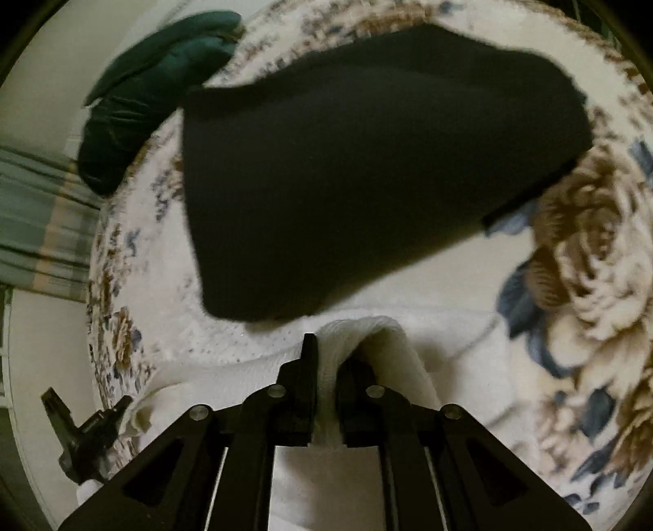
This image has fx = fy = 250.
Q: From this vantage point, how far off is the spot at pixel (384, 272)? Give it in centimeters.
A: Roughly 20.1 centimeters from the viewpoint.
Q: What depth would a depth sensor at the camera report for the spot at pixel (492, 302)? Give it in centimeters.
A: About 15.6 centimeters.
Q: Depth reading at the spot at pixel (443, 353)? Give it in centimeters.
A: Somewhere near 16.7 centimeters.
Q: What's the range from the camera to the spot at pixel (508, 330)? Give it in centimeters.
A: Roughly 14.6 centimeters.
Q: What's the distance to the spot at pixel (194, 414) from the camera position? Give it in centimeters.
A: Approximately 6.1 centimeters.
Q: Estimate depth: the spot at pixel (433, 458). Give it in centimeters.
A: It's 5.6 centimeters away.
